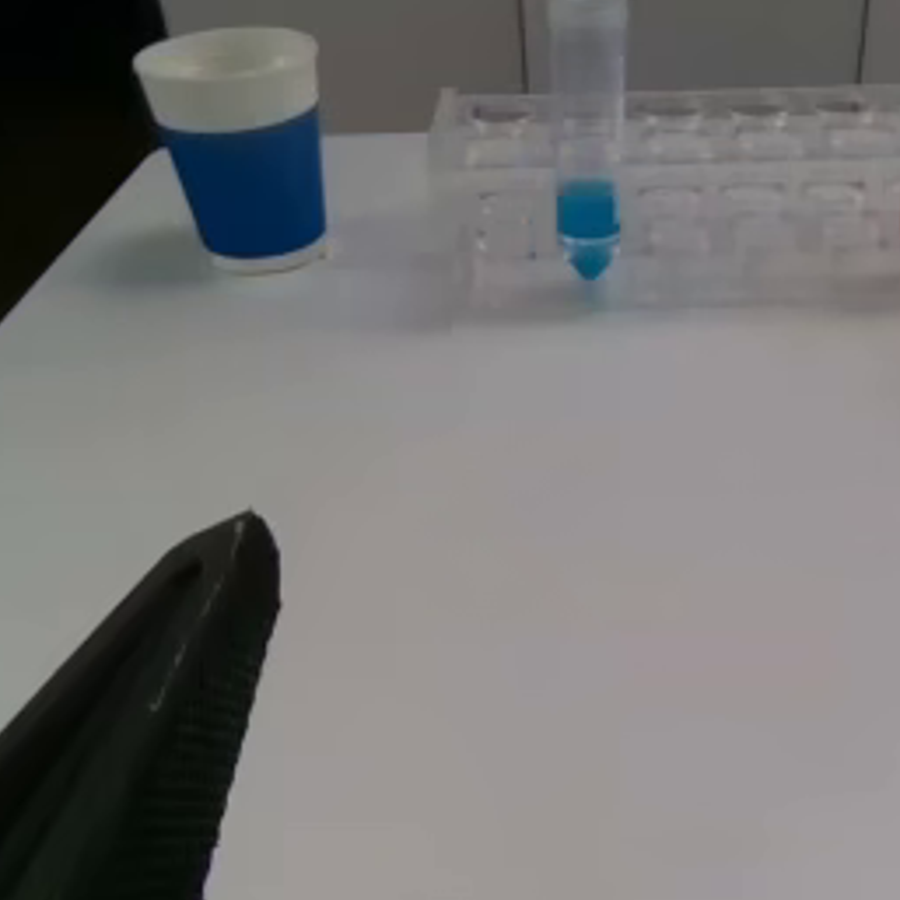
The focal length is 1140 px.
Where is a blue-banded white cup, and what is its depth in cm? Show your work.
Position in the image: (225, 78)
Endpoints: (173, 153), (320, 147)
Size in the image = sqrt((320 - 173)^2 + (153 - 147)^2) = 147 px
Real size: about 6.3 cm
Depth = focal length * real size / size in the image = 1140 * 6.3 / 147 = 48.9 cm
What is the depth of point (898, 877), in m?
0.27
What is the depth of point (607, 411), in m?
0.43
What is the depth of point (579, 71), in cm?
45.1
